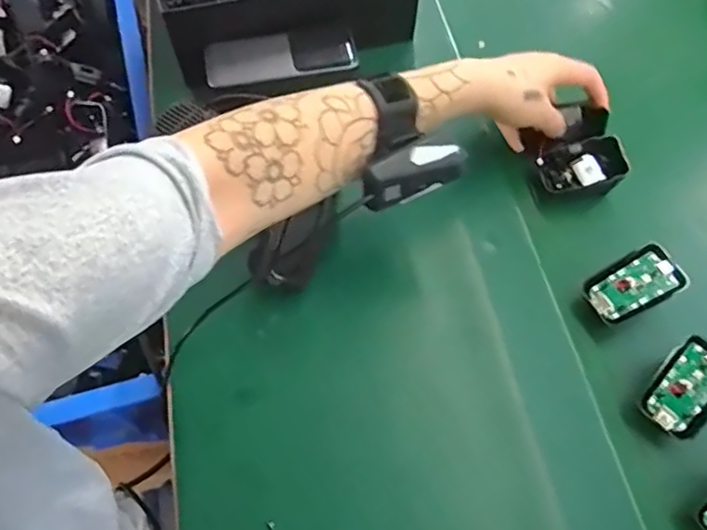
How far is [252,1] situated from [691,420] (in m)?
0.47

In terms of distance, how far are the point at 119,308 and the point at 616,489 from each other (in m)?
0.36

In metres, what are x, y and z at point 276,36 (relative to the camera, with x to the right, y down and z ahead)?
(-0.068, -0.203, 0.515)

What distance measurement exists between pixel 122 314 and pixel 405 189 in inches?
7.43

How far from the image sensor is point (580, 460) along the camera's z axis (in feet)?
1.43

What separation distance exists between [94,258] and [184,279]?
63mm

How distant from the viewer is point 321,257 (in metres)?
0.46

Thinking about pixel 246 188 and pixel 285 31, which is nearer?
pixel 246 188

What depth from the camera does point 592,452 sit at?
434 mm

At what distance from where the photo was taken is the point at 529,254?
0.52 meters

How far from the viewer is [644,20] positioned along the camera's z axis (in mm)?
1280

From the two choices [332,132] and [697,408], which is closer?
[332,132]

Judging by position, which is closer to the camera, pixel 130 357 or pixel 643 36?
pixel 130 357

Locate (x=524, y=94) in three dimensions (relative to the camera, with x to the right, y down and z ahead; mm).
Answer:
(131, -130, 439)

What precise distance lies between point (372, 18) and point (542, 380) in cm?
35.7

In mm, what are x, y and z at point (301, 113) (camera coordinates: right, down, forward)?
(-31, -90, 346)

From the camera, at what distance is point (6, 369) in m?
0.20

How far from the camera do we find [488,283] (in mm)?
526

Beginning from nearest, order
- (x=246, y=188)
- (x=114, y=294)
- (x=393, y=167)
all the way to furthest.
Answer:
(x=114, y=294)
(x=246, y=188)
(x=393, y=167)

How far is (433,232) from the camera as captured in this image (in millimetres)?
551

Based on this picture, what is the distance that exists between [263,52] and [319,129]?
196mm

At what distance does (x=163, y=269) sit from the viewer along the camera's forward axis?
27.9 centimetres

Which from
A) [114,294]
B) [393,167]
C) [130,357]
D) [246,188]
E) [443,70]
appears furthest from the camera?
[130,357]
